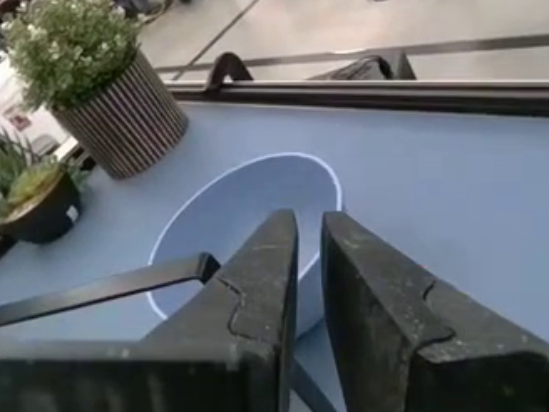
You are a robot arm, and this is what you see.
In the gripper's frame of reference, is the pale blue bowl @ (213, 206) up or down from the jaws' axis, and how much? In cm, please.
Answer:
Down by 11.5 centimeters
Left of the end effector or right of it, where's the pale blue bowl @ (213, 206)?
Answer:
Left
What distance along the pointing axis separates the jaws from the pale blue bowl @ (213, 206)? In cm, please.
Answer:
About 23.1 centimeters
